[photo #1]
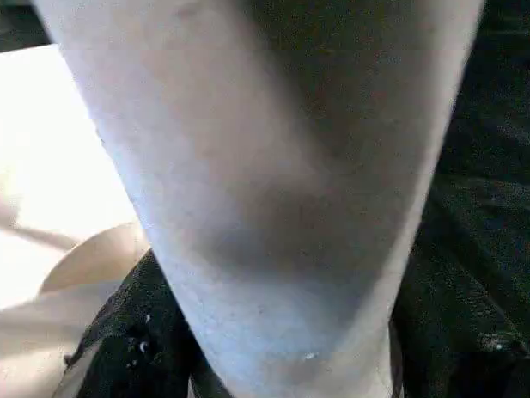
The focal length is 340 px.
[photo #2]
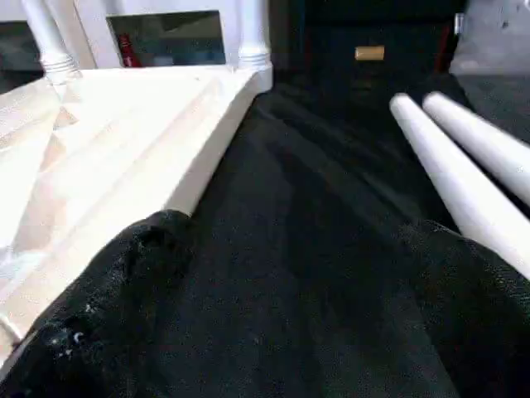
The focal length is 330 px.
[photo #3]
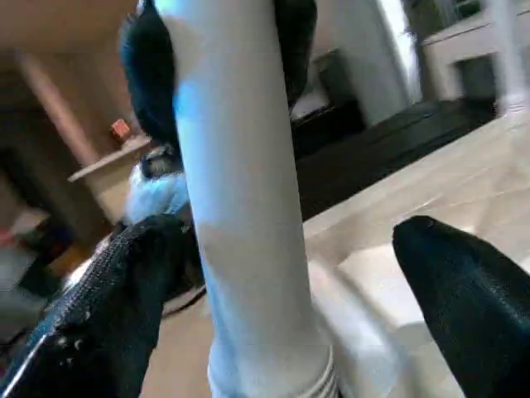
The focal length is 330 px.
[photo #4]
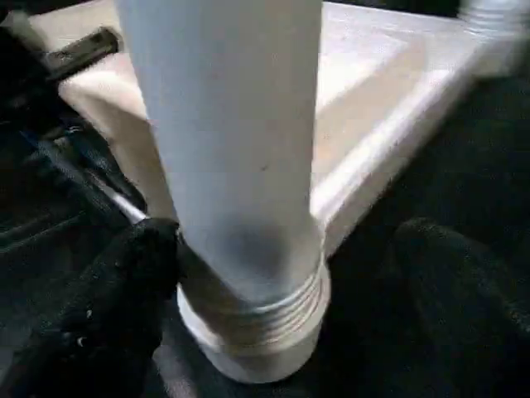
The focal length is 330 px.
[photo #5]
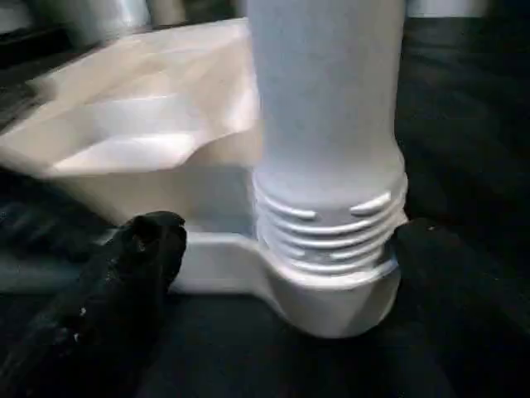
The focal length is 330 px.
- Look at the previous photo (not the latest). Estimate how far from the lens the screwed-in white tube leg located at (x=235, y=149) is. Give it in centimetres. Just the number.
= 6.4
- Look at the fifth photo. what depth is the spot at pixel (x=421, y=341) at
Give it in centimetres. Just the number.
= 10.5
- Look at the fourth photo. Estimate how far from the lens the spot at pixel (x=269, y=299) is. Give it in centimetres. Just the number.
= 9.3
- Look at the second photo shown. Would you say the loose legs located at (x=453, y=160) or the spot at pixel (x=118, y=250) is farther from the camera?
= loose legs located at (x=453, y=160)
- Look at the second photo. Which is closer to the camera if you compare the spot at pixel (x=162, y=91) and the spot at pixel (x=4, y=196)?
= spot at pixel (x=4, y=196)
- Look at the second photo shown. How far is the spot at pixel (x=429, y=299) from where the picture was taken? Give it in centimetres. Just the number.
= 8.2
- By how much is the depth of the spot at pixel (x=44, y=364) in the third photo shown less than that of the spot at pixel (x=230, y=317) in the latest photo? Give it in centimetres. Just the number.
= 7.5
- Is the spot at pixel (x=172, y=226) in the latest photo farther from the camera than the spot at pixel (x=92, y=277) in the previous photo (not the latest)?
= Yes
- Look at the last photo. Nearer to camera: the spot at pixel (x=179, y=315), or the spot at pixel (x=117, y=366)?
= spot at pixel (x=117, y=366)
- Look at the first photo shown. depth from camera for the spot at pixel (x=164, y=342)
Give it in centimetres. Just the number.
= 7.1
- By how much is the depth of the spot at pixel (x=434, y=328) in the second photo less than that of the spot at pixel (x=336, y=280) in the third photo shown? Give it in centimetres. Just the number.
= 27.1
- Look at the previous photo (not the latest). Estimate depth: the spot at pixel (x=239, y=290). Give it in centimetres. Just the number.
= 9.0
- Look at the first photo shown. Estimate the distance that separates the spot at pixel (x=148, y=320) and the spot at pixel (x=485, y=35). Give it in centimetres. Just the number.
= 39.9
